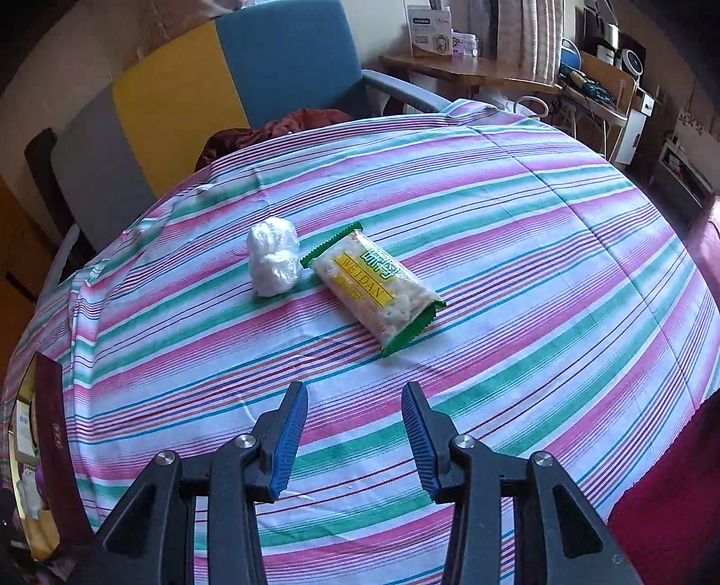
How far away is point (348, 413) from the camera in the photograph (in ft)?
0.56

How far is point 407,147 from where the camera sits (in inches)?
12.56

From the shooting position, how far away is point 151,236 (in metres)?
0.29

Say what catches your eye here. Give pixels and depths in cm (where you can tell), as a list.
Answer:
- crumpled white plastic wad (273,257): 21.0 cm
- green-edged clear snack packet (376,292)

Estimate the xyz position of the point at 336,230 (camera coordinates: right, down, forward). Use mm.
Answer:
(-17, -80, 255)

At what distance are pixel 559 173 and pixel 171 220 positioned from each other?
52.7 cm

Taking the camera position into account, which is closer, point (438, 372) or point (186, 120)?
point (438, 372)

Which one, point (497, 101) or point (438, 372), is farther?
point (497, 101)

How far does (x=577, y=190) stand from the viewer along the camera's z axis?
252 mm

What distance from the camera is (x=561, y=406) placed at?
14.4 centimetres

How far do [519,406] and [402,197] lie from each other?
22.5 cm

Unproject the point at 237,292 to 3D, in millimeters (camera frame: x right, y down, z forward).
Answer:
(-106, -19, 234)

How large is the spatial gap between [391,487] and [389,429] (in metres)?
0.04

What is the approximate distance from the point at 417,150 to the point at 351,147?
3.61 inches

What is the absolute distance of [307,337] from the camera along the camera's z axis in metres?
0.20

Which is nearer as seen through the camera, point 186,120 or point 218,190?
point 218,190

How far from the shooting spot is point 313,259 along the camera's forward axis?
223mm

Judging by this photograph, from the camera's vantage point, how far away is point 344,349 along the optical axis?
0.636ft
